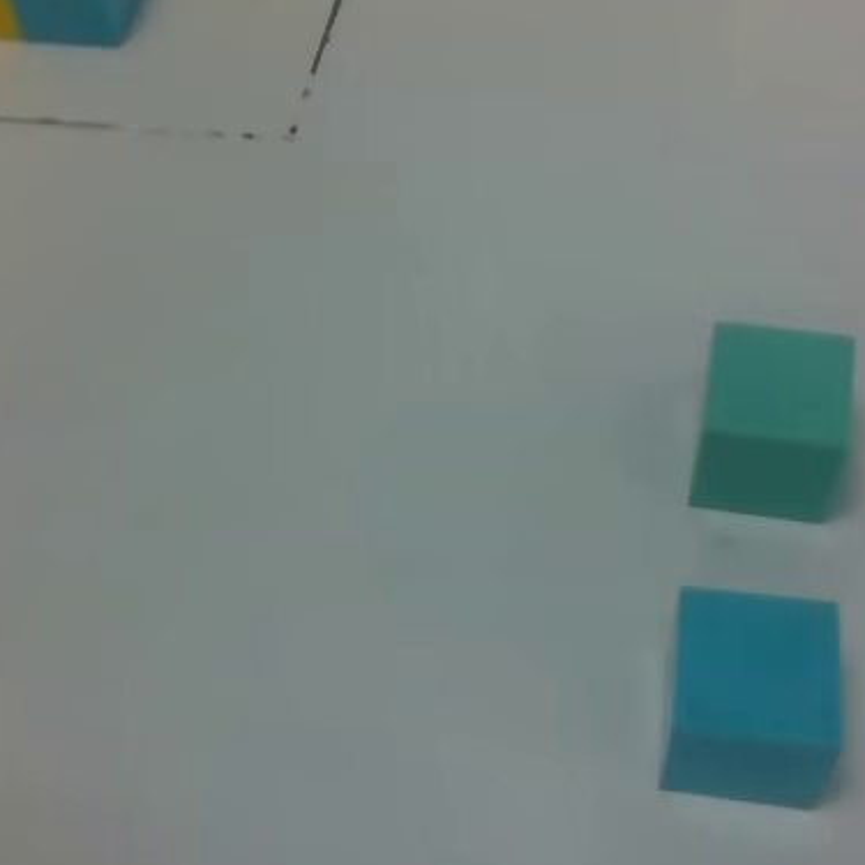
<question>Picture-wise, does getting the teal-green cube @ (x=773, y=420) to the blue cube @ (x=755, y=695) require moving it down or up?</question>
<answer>down</answer>
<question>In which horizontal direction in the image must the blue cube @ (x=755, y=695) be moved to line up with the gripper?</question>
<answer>left</answer>
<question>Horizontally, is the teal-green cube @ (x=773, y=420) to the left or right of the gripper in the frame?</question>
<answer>right</answer>
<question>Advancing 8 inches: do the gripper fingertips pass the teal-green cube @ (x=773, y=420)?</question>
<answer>No.</answer>
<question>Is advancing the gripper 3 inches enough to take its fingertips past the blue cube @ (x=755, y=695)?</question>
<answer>No.</answer>
